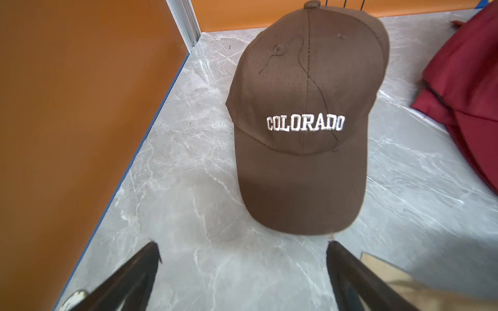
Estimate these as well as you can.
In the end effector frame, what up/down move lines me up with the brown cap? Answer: 78 millimeters up
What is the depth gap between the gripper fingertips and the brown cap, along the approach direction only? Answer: 99 millimeters
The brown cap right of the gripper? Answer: yes
